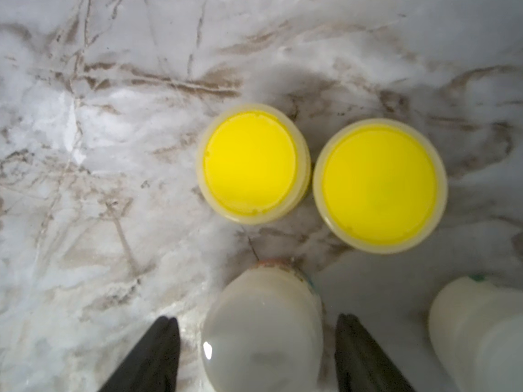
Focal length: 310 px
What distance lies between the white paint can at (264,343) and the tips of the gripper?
0.012 m
